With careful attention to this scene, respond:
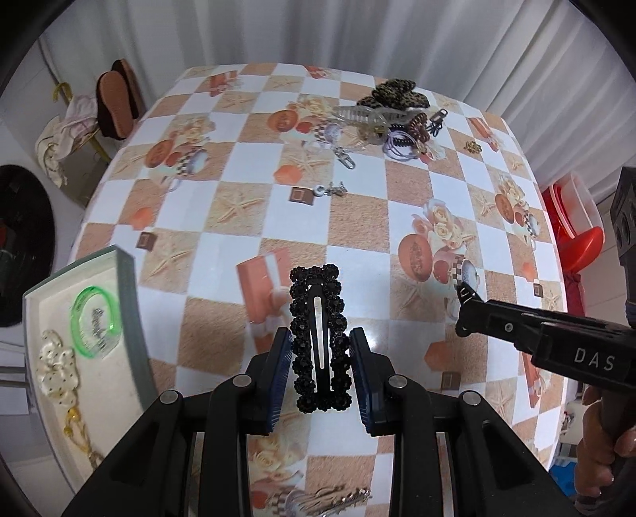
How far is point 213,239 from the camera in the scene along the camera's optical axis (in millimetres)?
227

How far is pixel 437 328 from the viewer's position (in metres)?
0.224

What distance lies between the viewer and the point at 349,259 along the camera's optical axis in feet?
0.775

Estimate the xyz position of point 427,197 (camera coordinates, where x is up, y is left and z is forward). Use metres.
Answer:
(0.091, -0.131, 0.273)

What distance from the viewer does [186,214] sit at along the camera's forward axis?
231 mm

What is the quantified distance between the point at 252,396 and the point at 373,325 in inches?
6.38

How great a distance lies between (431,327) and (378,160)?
8.18 inches

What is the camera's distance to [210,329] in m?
0.201

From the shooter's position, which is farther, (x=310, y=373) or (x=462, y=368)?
(x=462, y=368)

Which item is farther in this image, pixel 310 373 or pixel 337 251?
pixel 337 251

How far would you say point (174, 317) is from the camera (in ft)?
0.653

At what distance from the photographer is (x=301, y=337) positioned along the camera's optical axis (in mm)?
123

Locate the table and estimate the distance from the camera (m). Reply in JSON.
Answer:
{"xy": [357, 222], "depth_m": 0.250}

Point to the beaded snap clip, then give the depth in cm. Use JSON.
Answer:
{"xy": [320, 338], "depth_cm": 12.2}

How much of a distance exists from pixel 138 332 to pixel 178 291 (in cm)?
6.2

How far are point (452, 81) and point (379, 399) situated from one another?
785 mm

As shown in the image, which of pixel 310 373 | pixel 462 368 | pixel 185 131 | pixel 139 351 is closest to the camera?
pixel 310 373

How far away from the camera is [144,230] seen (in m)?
0.219

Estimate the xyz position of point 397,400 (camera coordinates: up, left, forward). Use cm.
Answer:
(-4.4, -2.6, 7.3)
